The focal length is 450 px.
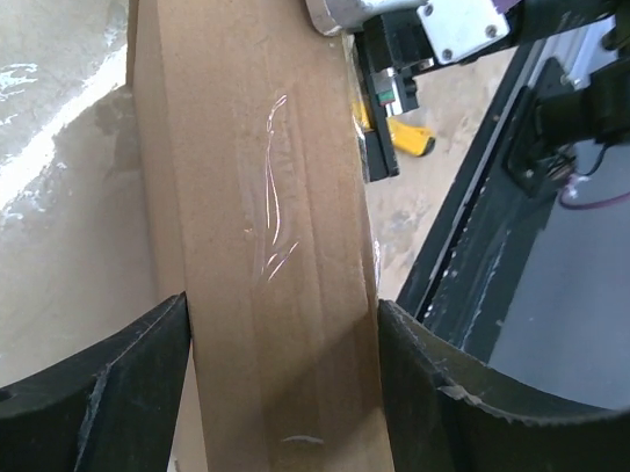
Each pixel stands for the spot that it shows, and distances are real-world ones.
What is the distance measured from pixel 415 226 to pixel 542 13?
0.893 ft

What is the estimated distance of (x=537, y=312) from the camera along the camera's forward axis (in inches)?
22.25

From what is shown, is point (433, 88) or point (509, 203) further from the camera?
point (509, 203)

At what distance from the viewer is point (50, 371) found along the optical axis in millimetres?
85

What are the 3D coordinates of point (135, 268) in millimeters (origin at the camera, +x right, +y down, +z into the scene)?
(-122, 22, 304)

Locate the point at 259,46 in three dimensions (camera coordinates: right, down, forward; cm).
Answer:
(-1.8, -6.0, 14.2)

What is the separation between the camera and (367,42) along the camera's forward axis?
0.142 meters

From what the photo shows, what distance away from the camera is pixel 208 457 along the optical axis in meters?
0.130

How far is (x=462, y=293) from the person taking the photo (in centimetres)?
49.0

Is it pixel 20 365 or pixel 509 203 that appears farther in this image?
pixel 509 203

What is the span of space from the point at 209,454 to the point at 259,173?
3.32 inches

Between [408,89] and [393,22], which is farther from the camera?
[408,89]

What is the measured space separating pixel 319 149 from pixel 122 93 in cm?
21.7

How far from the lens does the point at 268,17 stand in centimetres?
14.4

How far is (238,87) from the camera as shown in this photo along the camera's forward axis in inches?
5.51

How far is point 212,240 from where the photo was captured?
136mm

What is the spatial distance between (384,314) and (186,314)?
5.9 centimetres
